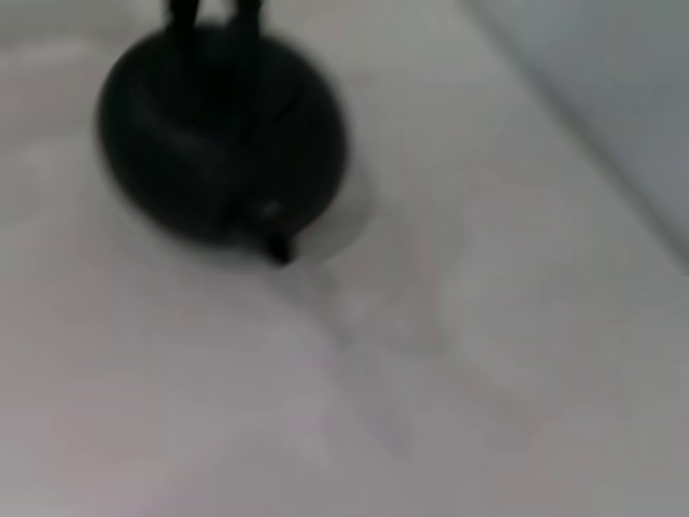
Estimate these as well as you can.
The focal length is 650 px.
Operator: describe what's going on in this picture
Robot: a black, rounded thing that looks like a teapot sits on a pale greyish surface, with a small spout-like tip pointing down and two dark prongs above it. there are faint shadows or smudges on the surface, and a bluish-grey area in the top right corner. the whole shot is pretty blurry.
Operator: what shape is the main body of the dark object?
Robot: it's rounded, almost like a ball.
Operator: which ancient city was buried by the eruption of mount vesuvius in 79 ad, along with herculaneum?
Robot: pompeii
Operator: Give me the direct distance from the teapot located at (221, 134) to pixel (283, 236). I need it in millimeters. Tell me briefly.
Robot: 54 mm
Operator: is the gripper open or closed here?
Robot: i can't tell for sure, since the two dark prongs at the top edge are too blurry to say if they're the gripper's.
